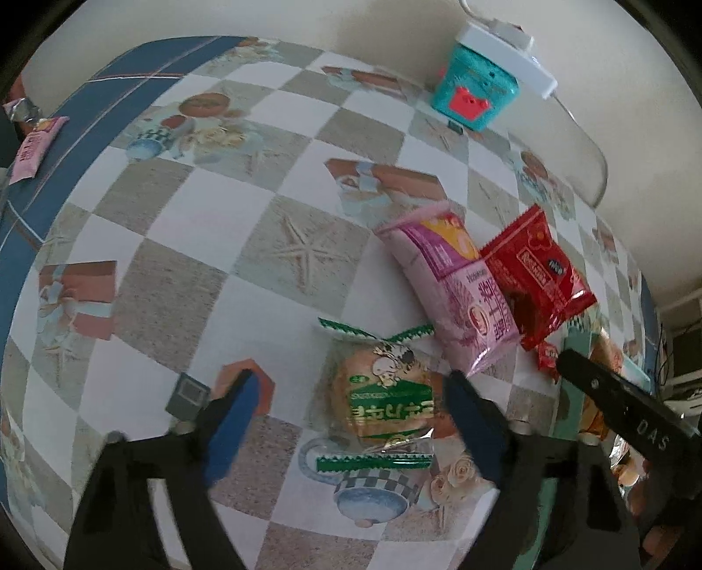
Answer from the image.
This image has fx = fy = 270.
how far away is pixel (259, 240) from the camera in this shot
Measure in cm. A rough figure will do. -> Roughly 15 cm.
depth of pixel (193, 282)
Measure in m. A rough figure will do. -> Roughly 0.13 m.
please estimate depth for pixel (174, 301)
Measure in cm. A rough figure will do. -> Roughly 13 cm.
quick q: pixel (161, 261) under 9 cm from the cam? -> No.
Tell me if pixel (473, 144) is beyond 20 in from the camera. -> No.
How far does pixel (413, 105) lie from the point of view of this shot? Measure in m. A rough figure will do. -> Roughly 0.23 m.
